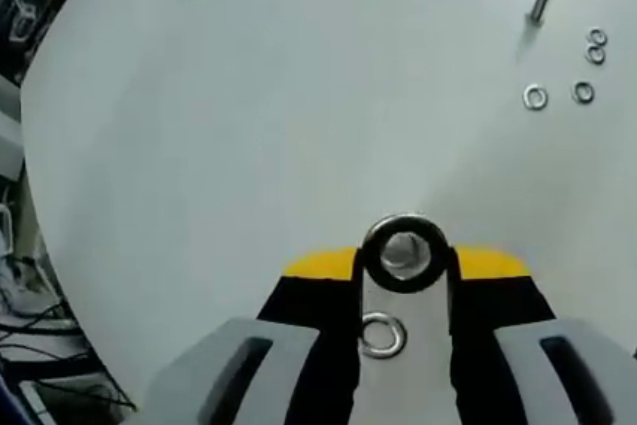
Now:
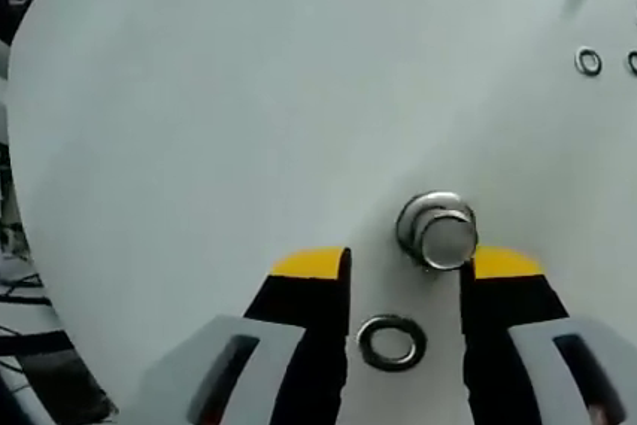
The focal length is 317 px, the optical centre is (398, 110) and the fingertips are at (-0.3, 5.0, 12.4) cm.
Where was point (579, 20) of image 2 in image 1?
[528, 60]
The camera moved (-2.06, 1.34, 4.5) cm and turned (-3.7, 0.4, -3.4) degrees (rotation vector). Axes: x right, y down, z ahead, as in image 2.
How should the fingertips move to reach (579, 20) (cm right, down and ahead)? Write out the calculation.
Match in image 1: (528, 60)
Lens distortion: too large to triangulate
Depth ~ 18.5 cm
Right of the camera ~ 12.4 cm
Down from the camera ~ -6.2 cm
Offset = (right, down, depth) - fingertips = (12.4, -6.2, 18.5) - (-0.3, 5.0, 12.4) = (12.7, -11.2, 6.1) cm
Between the fingers? no
